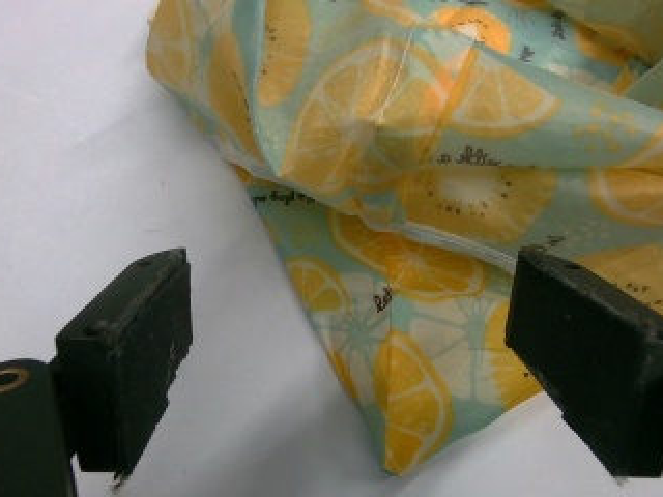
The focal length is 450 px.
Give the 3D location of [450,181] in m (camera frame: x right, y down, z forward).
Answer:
(0.032, -0.018, 0.123)

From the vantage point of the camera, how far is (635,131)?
0.337 ft

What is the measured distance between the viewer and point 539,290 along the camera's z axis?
88mm

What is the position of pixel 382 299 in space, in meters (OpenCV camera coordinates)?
(0.016, 0.016, 0.143)

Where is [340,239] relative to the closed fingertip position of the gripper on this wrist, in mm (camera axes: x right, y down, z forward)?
(-1, -11, 47)

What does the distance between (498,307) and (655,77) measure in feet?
0.28

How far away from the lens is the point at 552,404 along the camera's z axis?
148 mm

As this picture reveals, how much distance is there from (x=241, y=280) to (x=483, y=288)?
0.08 meters

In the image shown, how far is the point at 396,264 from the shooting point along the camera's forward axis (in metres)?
0.15

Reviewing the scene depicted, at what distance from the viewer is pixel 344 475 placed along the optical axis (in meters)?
0.13

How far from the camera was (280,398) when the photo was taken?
0.14 m

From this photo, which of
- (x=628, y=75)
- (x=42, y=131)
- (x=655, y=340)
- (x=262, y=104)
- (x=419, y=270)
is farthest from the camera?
(x=628, y=75)

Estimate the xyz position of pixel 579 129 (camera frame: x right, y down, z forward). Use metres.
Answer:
(0.055, -0.027, 0.103)

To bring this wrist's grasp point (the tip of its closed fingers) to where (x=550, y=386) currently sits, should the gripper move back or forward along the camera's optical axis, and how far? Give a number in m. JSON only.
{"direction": "back", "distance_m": 0.028}

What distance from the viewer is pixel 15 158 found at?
17.9 centimetres

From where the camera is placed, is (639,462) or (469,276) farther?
(469,276)

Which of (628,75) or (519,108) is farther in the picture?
(628,75)

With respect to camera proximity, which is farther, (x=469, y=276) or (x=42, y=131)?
(x=42, y=131)

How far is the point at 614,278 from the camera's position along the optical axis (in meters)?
0.14

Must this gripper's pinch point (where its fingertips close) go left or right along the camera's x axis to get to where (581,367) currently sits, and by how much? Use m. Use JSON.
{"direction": "right", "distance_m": 0.038}

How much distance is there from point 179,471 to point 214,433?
0.01m

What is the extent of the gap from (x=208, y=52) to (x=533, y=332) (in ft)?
0.38

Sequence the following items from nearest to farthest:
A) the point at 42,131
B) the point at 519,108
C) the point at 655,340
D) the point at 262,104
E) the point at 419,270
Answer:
the point at 655,340
the point at 519,108
the point at 262,104
the point at 419,270
the point at 42,131

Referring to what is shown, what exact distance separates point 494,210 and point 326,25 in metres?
0.07

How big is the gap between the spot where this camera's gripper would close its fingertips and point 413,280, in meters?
0.04

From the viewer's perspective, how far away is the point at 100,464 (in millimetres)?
67

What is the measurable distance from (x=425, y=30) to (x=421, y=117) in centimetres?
2.1
